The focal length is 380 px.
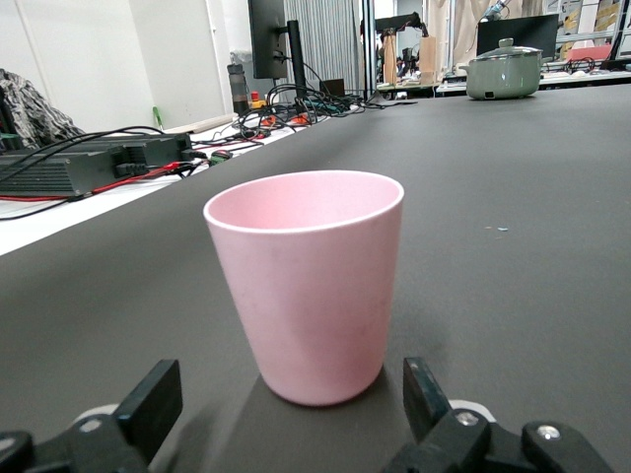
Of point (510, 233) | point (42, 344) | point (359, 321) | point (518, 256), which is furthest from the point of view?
point (510, 233)

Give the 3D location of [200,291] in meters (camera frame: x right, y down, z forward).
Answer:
(-0.079, 0.034, 0.256)

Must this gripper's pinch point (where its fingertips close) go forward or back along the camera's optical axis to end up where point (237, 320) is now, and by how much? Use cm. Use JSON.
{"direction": "forward", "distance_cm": 5.5}

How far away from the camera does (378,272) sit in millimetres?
132

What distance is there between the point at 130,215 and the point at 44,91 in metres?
2.24

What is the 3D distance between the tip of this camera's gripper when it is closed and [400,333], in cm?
6.3

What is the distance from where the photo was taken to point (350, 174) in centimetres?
17.4

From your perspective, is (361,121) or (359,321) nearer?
(359,321)

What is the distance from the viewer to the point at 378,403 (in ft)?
0.51

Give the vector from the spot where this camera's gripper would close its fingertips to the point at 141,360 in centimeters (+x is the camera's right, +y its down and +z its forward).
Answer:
(-8.0, -0.1, 3.0)

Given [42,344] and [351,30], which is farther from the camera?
[351,30]

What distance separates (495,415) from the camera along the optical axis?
14.4cm

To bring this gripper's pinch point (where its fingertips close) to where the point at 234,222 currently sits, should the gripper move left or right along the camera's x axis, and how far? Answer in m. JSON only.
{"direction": "left", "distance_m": 0.026}

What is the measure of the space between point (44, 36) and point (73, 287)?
252.1 cm

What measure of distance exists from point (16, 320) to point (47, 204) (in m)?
0.38

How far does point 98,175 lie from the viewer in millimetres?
585

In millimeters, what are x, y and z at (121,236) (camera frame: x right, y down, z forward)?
(-195, -3, 375)

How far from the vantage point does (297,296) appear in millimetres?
125

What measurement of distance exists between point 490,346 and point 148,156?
0.61 m

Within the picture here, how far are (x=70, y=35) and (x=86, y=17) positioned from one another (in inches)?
7.34

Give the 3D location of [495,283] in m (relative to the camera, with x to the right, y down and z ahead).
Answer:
(0.107, 0.026, 0.231)

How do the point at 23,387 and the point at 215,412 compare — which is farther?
the point at 23,387

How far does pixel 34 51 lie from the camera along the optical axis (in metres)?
2.04

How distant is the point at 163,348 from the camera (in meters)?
0.20

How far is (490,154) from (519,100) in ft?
2.94

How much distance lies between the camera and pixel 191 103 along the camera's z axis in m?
2.75

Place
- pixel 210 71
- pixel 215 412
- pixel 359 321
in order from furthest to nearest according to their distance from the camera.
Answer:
pixel 210 71 → pixel 215 412 → pixel 359 321
